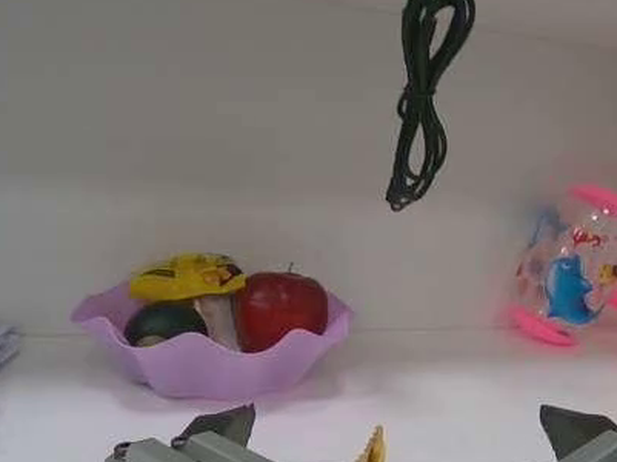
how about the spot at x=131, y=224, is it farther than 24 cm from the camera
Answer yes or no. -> yes
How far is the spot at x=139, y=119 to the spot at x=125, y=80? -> 3.4 cm
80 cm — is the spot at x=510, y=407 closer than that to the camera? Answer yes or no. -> yes
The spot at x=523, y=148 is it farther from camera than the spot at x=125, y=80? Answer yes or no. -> yes
